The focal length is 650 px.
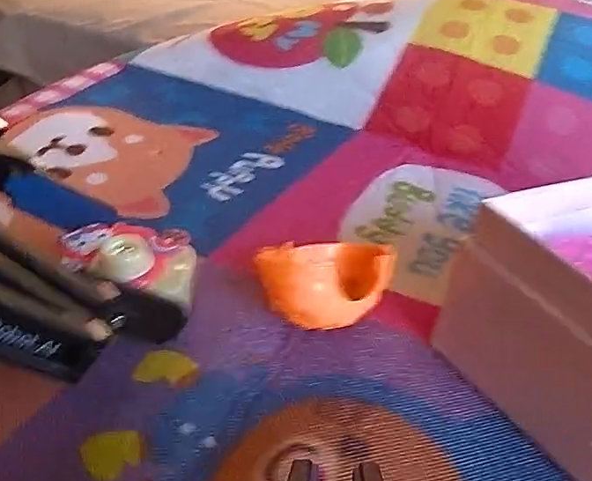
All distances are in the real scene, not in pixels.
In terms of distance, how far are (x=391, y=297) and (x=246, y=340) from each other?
0.072 meters

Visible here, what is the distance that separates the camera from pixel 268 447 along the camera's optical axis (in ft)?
0.691

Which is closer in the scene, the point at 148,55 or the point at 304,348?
the point at 304,348

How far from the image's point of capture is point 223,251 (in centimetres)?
30.8

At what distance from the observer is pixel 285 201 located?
355 mm

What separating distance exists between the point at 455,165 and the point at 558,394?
24.0cm

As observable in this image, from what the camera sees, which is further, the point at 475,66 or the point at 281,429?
the point at 475,66

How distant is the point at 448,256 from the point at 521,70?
0.219m

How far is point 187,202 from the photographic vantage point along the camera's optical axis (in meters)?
0.348

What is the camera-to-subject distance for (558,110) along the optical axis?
44.7cm

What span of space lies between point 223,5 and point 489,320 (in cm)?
97.3

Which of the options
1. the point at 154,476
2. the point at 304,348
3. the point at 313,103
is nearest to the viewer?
the point at 154,476

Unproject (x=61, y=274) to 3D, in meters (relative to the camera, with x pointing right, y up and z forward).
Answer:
(-0.070, -0.009, 0.187)

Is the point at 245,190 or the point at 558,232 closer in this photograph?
the point at 558,232

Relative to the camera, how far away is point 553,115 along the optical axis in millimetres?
446

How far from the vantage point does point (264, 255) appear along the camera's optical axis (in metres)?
0.260

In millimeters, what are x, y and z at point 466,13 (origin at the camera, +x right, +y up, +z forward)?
(136, 188, 506)

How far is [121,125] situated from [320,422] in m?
0.279

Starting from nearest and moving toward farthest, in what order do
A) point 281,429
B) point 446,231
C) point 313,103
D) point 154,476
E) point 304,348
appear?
point 154,476
point 281,429
point 304,348
point 446,231
point 313,103

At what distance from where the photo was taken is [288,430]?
0.217 metres

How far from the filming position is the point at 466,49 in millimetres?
482

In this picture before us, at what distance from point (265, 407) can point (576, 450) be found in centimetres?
11.0

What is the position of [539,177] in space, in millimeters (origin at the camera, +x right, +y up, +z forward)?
(165, 46, 429)
